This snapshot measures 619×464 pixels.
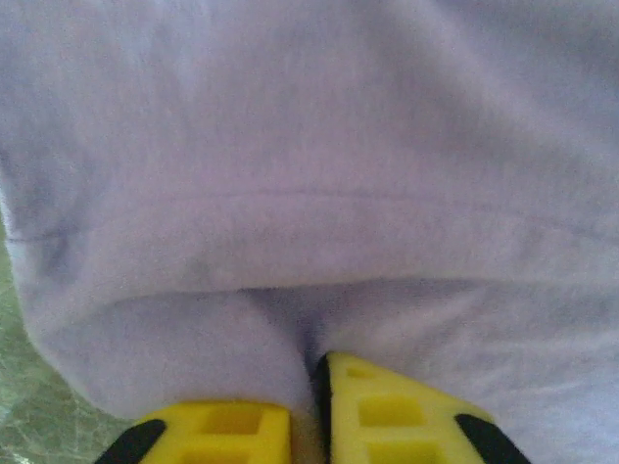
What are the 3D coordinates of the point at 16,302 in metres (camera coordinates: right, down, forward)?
(-0.078, 0.019, 0.100)

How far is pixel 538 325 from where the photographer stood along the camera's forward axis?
3.33 inches

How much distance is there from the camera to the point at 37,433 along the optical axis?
0.371 feet

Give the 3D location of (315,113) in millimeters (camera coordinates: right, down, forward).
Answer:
(1, -23, 76)

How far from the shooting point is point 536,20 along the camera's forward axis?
7.0 centimetres

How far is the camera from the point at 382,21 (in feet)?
0.232

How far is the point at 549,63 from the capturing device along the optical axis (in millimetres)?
71

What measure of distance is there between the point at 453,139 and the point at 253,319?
5.3cm

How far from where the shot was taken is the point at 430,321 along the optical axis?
0.274 feet

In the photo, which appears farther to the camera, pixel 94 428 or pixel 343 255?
pixel 94 428

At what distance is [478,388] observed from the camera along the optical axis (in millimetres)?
90

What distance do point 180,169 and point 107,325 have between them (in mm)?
37

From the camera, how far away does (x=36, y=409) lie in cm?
11.0

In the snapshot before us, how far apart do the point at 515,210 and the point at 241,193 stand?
55 mm

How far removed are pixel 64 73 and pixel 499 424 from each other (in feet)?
0.337

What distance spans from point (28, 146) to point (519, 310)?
0.111m

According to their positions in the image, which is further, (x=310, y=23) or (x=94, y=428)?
(x=94, y=428)

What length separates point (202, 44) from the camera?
2.94 inches

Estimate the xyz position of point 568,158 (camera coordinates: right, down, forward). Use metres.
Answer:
(0.050, -0.014, 0.075)

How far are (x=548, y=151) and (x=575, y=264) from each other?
2.5 centimetres

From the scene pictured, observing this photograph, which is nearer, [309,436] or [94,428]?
[309,436]
